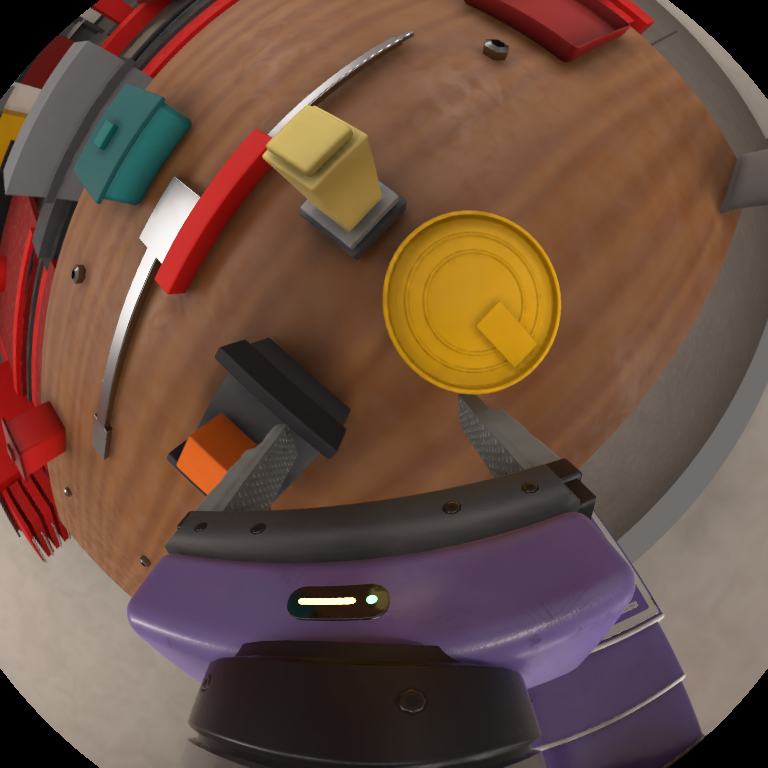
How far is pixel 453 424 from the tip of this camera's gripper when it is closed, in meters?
0.10

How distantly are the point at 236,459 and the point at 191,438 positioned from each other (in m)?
0.04

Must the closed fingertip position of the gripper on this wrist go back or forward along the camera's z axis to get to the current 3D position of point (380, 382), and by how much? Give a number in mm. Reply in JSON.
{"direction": "forward", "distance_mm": 64}

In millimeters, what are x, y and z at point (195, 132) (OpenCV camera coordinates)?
(-206, -275, 179)

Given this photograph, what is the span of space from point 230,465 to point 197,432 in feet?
0.11

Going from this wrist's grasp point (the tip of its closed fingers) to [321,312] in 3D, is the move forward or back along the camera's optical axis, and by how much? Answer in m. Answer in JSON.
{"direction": "forward", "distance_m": 0.049}

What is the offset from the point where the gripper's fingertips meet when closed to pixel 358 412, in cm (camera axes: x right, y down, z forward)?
(-1.7, -0.2, 7.3)

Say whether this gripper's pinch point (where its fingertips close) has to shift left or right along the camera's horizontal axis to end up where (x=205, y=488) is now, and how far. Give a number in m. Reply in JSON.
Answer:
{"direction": "left", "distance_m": 0.131}

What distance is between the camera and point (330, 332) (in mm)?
237

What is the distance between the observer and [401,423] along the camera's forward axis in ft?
0.84

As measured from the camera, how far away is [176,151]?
0.18 m

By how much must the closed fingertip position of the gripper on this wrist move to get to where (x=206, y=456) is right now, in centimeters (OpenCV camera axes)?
(-11.9, 2.4, -1.1)

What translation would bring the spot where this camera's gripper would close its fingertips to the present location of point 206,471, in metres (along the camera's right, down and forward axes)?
(-0.124, 0.037, -0.007)

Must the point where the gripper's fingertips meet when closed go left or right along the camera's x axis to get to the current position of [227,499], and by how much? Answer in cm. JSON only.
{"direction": "left", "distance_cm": 5.8}

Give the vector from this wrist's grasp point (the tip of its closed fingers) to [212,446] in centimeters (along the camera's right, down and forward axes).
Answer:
(-11.8, 1.8, -0.3)

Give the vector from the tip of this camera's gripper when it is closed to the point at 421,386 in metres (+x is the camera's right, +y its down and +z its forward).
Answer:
(0.038, -0.025, 0.062)

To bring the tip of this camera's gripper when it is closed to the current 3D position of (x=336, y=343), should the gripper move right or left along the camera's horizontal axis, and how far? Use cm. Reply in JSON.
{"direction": "left", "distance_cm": 3.4}

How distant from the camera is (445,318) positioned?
10.6cm

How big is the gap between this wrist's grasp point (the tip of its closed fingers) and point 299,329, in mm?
114

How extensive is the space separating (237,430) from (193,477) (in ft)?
0.18
